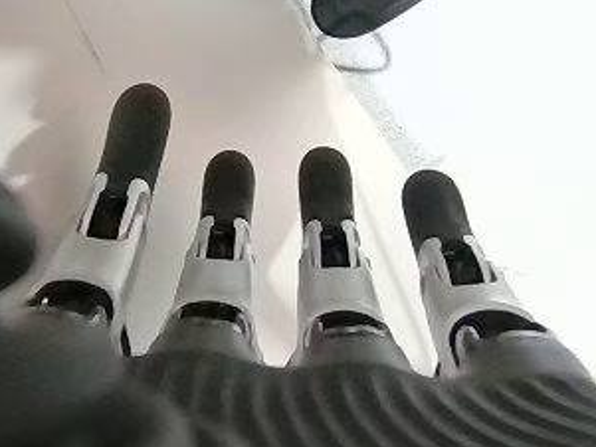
What is the true 3D distance from the point at 460,113 to the point at 547,188?
Roughly 9.6 cm

Give me the depth of the point at 565,210.
Roughly 52.9 cm

I'd like to know the distance between the point at 585,26 and the point at 591,248.
Roughly 18.4 cm

